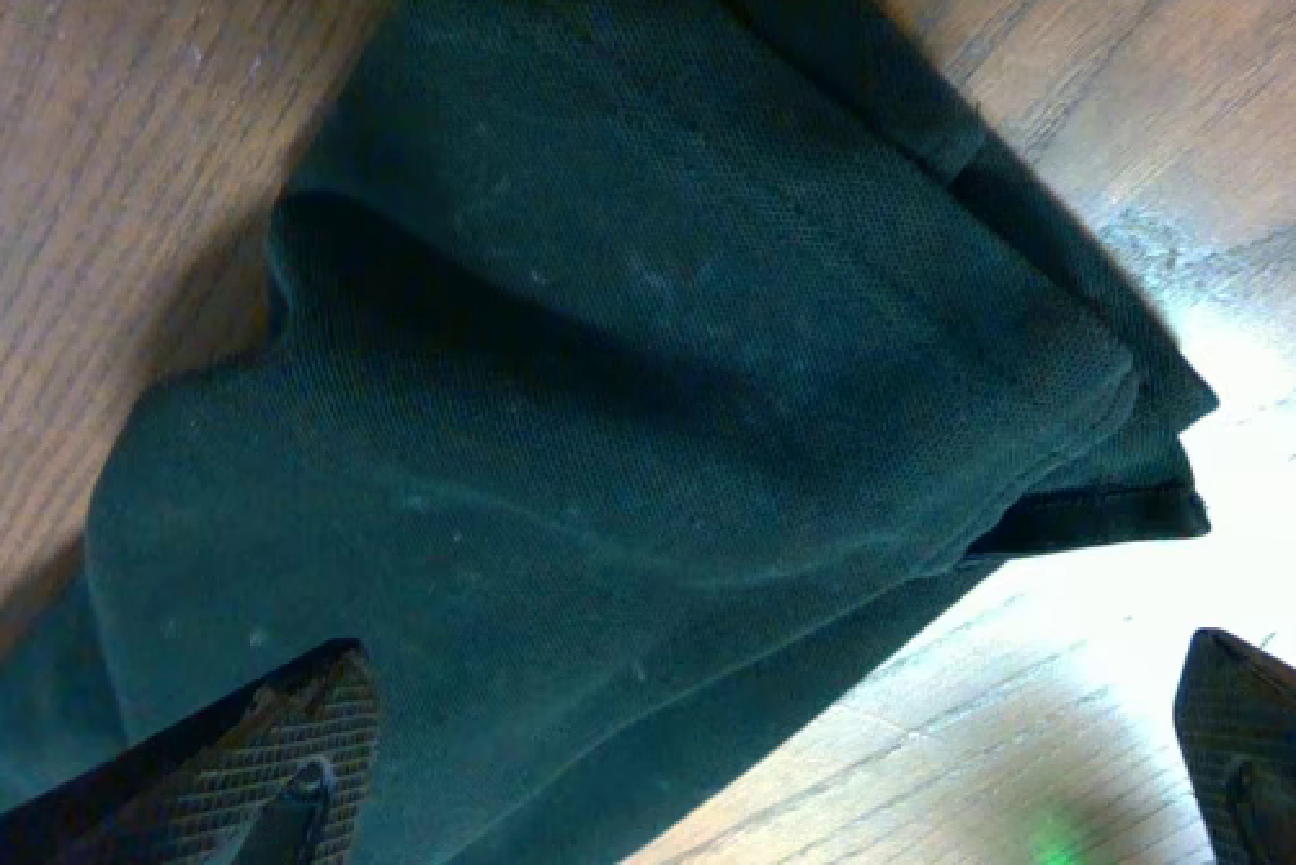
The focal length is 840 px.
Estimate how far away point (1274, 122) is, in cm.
13.0
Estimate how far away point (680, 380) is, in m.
0.141
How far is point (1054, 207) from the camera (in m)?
0.138
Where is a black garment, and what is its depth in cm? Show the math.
Position in the image: (716, 365)
Edges: (143, 398), (1212, 398)
Apparent size = 1212 − 143 = 1069 px
Real size ≈ 19.1 cm
Distance from the camera = focal length × real size / apparent size = 840 × 19.1 / 1069 = 15.0 cm
